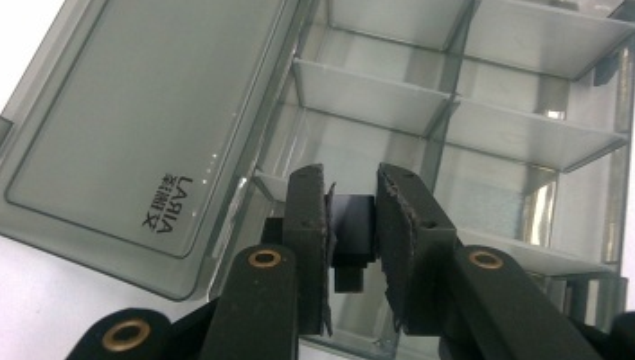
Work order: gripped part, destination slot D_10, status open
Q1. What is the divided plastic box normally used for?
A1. sorting and storing small items

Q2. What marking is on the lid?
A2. dark lettering and Chinese-style characters

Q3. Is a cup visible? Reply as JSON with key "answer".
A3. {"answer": "no"}

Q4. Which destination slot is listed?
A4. The destination slot listed is D_10.

Q5. Find the distance between the box near 513,128 and the camera. Give it in inches. No need to be exact.
A5. The depth is 6 inches.

Q6. How far is it from the box near 513,128 over to the small black block near 349,234 in inches? No need to be exact.
A6. About 4 inches apart.

Q7. In this picture, how far from the camera is the small black block near 349,234 in inches? No need to be exact.
A7. I'd estimate 3 inches.

Q8. Compute the depth of point 198,193 in camera coordinates. Give it in inches. No need to be exact.
A8. It's roughly 7 inches from the lens.

